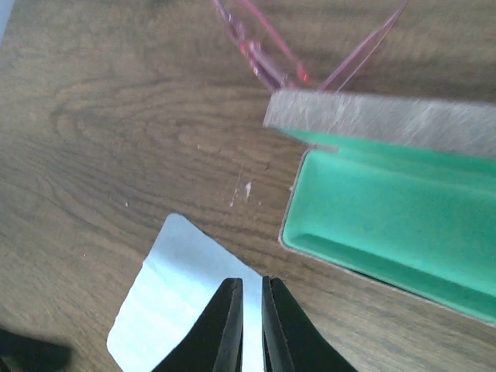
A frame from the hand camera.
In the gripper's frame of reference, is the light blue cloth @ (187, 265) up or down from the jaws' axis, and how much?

87 mm down

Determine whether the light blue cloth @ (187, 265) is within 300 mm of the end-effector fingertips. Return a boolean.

true

